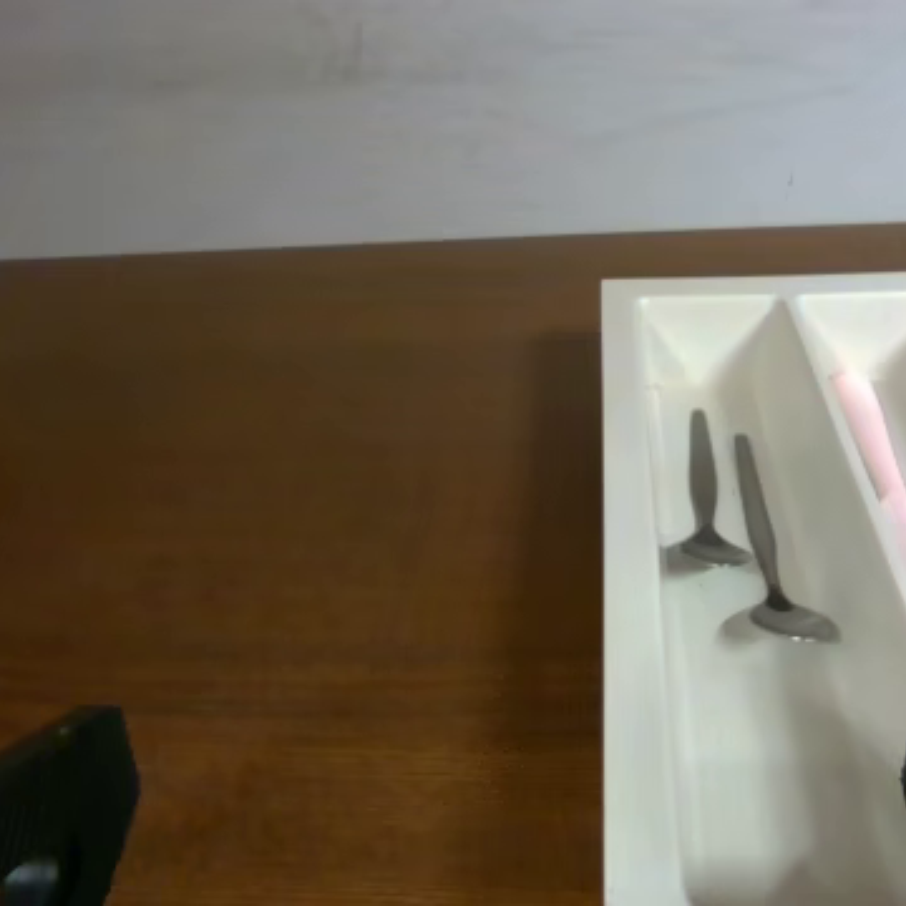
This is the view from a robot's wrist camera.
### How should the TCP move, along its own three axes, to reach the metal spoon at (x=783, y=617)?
The hand-frame displacement from the fingertips to the metal spoon at (x=783, y=617) is 94 millimeters to the right, 112 millimeters down and 171 millimeters forward.

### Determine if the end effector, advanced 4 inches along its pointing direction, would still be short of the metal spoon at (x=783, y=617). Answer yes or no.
Yes.

